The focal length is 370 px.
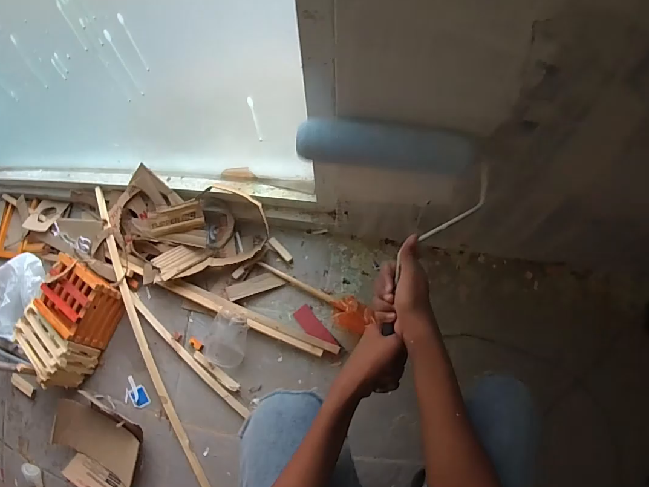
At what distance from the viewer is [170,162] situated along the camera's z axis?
0.796 meters

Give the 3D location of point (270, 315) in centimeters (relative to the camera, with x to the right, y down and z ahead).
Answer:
(-12.2, 16.3, 82.4)

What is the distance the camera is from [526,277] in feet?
2.722

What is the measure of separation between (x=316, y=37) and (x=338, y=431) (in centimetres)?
45.2

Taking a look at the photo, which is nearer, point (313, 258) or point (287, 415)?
point (287, 415)

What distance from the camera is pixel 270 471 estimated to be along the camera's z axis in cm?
42.7

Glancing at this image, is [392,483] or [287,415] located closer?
[287,415]

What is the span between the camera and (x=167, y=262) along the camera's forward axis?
816mm

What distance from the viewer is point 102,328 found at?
756mm

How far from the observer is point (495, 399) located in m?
0.406

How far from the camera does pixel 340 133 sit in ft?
1.517

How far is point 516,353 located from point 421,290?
1.791 feet

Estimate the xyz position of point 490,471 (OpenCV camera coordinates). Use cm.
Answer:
(19.0, 25.7, 33.1)

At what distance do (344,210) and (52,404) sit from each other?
3.015 ft

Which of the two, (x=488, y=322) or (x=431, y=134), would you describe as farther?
(x=488, y=322)

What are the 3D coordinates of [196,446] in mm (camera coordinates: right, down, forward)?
(-292, 464, 719)

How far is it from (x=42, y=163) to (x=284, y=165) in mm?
766

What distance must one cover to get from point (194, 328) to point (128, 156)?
0.448 m

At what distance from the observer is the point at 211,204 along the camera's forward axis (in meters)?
0.893

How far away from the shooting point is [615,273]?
0.794 meters

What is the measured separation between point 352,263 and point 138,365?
580mm
